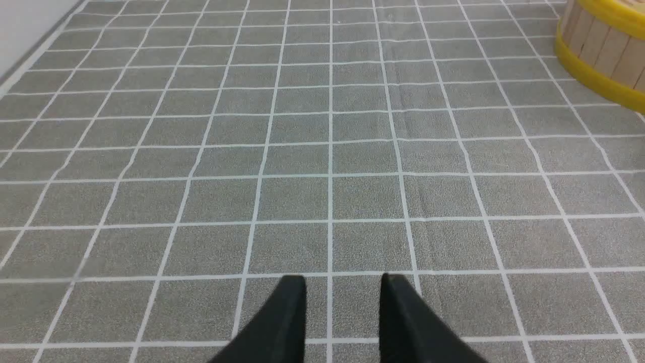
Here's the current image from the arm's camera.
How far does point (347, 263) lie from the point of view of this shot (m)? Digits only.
0.266
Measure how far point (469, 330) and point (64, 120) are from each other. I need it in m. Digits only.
0.349
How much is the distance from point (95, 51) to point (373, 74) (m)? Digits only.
0.283
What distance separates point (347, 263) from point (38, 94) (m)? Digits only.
0.333
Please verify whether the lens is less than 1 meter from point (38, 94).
Yes
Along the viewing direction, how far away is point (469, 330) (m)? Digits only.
0.234
